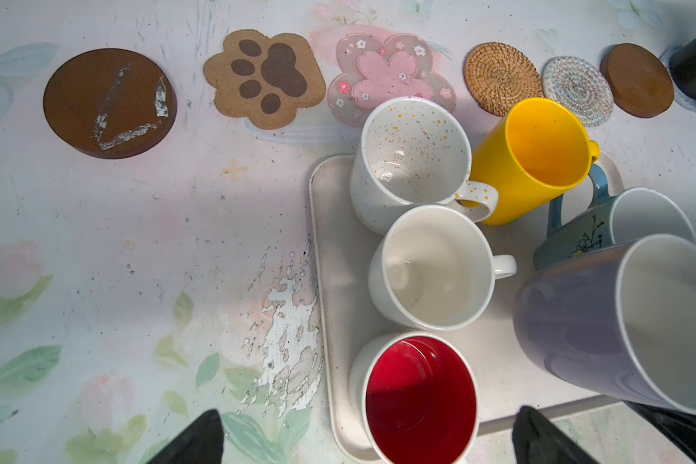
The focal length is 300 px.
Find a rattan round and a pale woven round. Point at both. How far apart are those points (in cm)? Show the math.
Rattan round: at (502, 77), depth ≈ 38.2 cm
Pale woven round: at (577, 90), depth ≈ 40.0 cm
Offset across the image ≈ 11.0 cm
Depth offset = 40.0 - 38.2 = 1.8 cm
Distance = √(offset across the image² + depth offset²) = √(11.0² + 1.8²) = 11.1 cm
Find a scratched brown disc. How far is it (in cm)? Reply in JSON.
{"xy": [110, 102], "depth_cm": 28.1}
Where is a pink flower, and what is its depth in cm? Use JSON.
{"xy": [385, 75], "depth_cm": 35.5}
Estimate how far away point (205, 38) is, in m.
0.325
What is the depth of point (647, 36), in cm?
45.9
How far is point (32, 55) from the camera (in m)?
0.289
